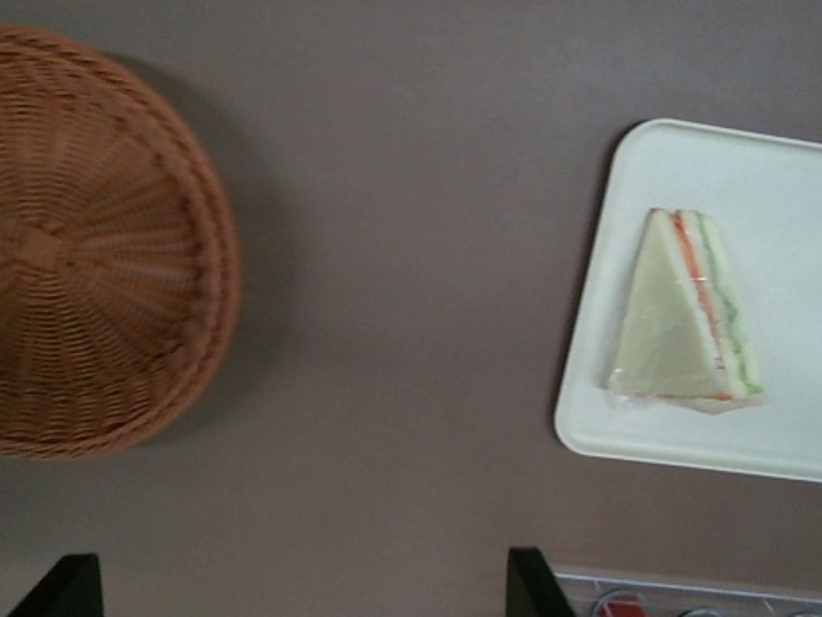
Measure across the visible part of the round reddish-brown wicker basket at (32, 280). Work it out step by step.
Real size ≈ 28.7 cm
Opposite edges: (32, 29), (32, 455)
Size in pixels = 455 - 29 = 426 px
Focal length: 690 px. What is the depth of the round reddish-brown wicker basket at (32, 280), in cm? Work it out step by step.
Distance from the camera = focal length · real size / size in pixels = 690 · 28.7 / 426 = 46.5 cm
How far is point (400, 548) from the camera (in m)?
0.592
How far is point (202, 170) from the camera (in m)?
0.445
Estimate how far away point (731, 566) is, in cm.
60.6
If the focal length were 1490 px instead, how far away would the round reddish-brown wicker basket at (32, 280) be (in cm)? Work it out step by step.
Distance from the camera = focal length · real size / size in pixels = 1490 · 28.7 / 426 = 100.4 cm
